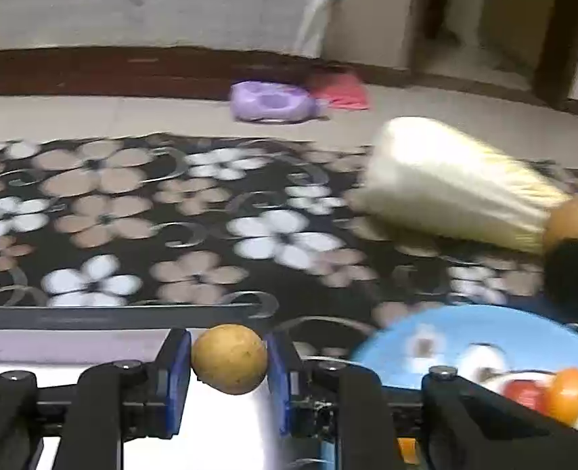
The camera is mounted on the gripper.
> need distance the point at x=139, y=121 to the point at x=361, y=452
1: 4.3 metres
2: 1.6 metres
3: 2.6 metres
2
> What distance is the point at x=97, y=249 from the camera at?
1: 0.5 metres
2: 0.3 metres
2
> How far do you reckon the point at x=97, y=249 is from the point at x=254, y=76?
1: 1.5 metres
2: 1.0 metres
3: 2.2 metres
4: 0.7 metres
1
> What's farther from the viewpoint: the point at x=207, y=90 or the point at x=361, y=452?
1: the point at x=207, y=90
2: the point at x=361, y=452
1
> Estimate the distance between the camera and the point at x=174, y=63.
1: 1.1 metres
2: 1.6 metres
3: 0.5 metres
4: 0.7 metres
2
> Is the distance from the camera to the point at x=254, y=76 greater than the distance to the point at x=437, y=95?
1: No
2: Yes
1
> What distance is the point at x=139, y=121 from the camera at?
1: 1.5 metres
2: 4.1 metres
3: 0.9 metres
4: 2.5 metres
1
